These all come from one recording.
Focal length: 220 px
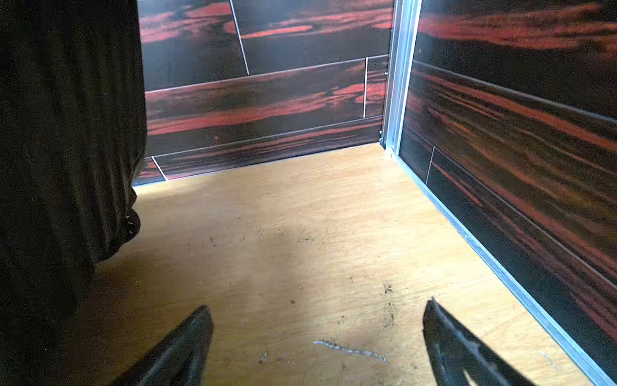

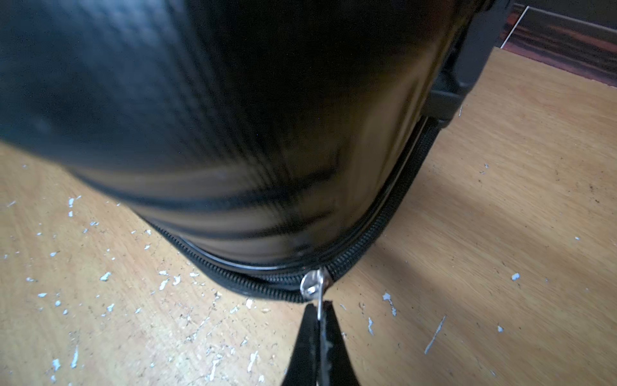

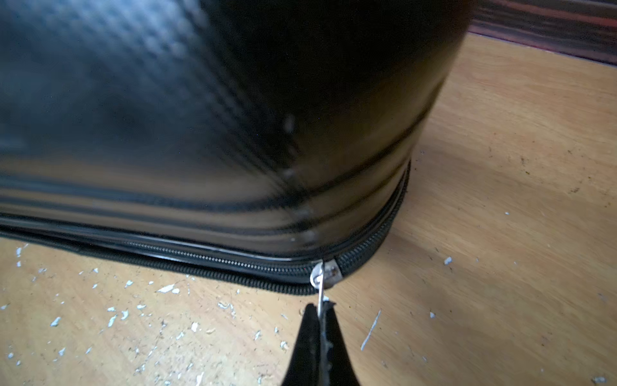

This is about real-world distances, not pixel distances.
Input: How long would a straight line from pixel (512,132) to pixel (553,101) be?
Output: 7.1 centimetres
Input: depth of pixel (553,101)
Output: 25.1 centimetres
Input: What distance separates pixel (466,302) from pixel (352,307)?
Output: 9.1 centimetres
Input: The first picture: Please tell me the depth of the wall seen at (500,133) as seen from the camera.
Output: 26.1 centimetres
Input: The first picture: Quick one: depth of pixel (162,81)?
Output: 37.1 centimetres
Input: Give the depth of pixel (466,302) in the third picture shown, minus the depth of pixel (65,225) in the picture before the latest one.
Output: -4.8 centimetres
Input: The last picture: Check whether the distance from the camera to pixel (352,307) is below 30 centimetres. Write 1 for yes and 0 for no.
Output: 1
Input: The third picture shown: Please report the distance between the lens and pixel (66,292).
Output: 21.3 centimetres
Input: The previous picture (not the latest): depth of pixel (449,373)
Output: 15.6 centimetres
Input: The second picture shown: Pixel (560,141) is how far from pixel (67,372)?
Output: 51.7 centimetres
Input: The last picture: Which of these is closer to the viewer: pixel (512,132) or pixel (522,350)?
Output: Pixel (522,350)
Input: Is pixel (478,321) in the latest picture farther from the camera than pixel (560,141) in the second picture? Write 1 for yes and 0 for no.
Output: 0
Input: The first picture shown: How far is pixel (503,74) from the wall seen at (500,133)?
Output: 6.2 centimetres
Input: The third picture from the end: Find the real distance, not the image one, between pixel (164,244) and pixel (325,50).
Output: 40.1 centimetres
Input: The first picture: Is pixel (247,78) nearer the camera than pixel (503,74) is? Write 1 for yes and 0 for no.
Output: 0
